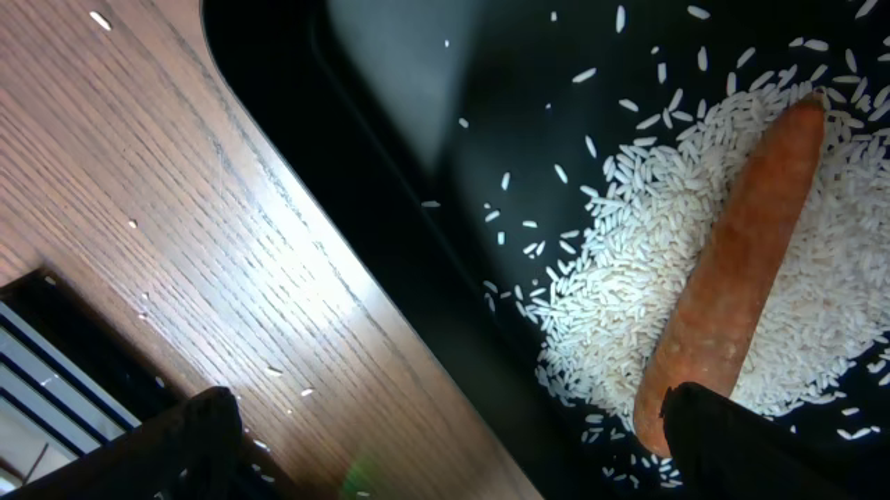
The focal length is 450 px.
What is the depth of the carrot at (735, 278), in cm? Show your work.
True span ~ 13.0 cm
Opposite edges: (654, 452), (819, 103)
Apparent span = sqrt((819 - 654)**2 + (452 - 103)**2) = 386 px
Distance = focal length * true span / apparent span = 450 * 13.0 / 386 = 15.2 cm
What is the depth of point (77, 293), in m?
0.20
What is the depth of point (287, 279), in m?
0.19
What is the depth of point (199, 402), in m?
0.08
